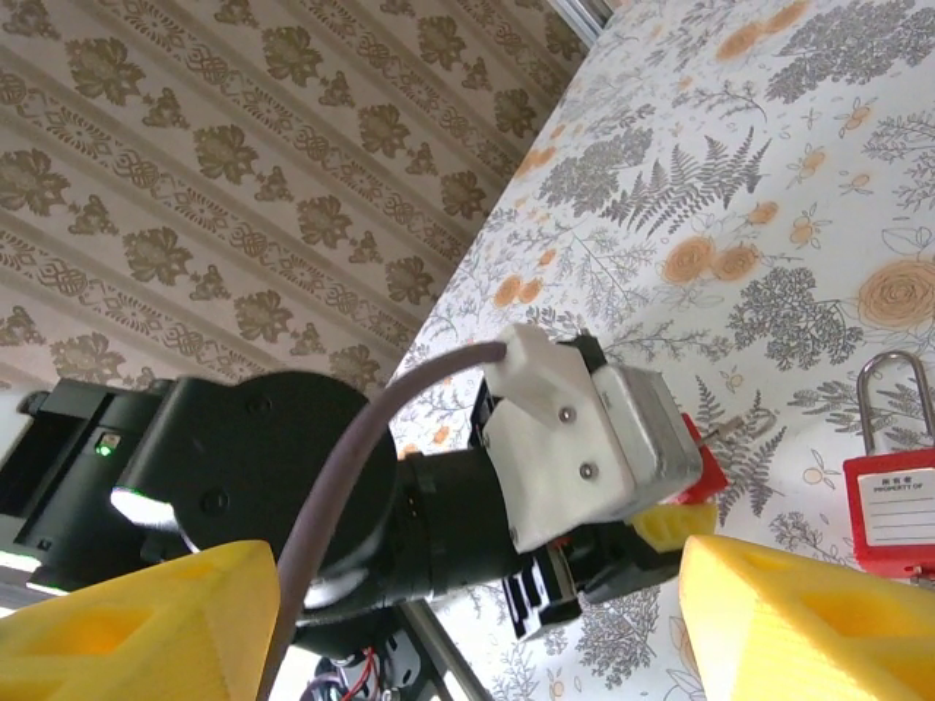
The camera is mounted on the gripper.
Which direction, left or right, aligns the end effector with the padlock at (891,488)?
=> Right
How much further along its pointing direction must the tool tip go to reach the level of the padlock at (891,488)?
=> 11.2 centimeters
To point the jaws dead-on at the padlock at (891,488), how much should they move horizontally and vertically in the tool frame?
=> 16.9 centimeters to the right and 7.5 centimeters down
